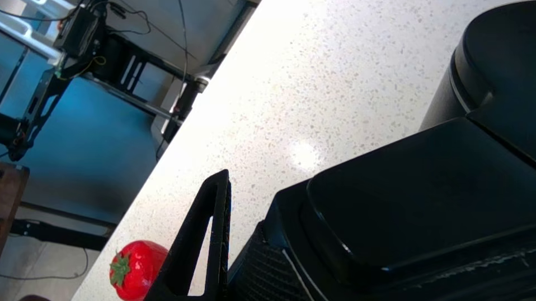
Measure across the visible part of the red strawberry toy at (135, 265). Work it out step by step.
Real span ≈ 7.4 cm
Opposite edges: (119, 297), (148, 240)
Span in pixels = √((148 - 119)² + (297 - 240)²) = 64 px
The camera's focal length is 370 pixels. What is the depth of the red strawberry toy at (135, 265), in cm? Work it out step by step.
Depth = focal length · real span / span in pixels = 370 · 7.4 / 64 = 42.8 cm
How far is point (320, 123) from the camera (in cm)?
40.0
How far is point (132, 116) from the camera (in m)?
1.74
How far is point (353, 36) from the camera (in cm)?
40.4
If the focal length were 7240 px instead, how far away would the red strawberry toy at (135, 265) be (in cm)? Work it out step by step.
Depth = focal length · real span / span in pixels = 7240 · 7.4 / 64 = 837.1 cm
